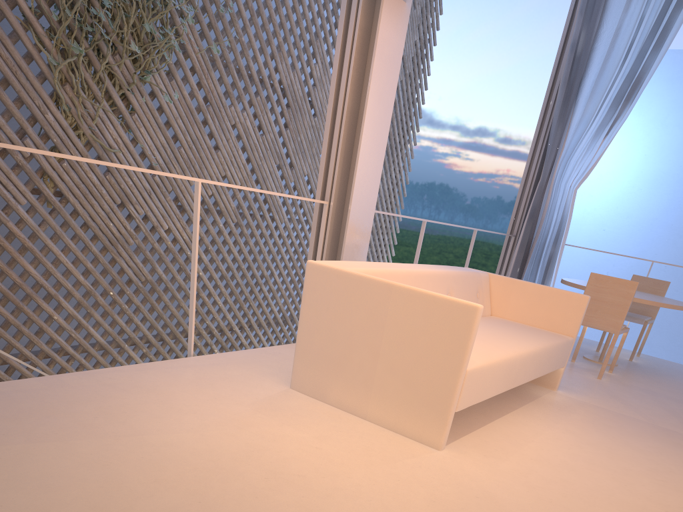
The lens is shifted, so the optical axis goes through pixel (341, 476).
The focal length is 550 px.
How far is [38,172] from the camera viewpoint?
98.9 inches

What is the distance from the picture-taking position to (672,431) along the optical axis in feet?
6.04

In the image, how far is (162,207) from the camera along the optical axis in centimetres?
308

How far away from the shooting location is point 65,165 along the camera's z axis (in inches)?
100

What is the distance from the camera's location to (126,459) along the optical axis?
103 centimetres

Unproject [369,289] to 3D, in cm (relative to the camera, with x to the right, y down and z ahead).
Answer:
(7, -45, 133)

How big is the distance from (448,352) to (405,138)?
15.8 ft

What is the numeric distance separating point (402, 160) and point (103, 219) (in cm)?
355

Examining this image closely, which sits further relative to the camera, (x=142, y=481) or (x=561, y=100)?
(x=561, y=100)

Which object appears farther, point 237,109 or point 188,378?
point 237,109

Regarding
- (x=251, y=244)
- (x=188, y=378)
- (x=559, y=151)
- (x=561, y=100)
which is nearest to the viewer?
(x=188, y=378)

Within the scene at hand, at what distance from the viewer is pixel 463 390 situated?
4.25 ft

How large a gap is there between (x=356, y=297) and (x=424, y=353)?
23cm

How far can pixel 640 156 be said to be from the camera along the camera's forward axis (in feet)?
25.9

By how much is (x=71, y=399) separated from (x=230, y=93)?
9.33ft

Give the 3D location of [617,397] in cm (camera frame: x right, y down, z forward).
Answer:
(108, -31, 215)

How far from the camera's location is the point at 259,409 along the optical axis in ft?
4.53

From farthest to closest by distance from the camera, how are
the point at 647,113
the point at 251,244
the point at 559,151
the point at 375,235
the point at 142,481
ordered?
the point at 647,113
the point at 375,235
the point at 251,244
the point at 559,151
the point at 142,481

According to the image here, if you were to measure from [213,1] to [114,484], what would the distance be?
3.22m

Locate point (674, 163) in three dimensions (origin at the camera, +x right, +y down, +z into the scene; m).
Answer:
(4.66, -4.38, 7.68)

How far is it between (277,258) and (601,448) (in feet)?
10.6

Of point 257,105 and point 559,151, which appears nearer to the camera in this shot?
point 559,151

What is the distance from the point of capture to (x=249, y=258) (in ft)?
12.6
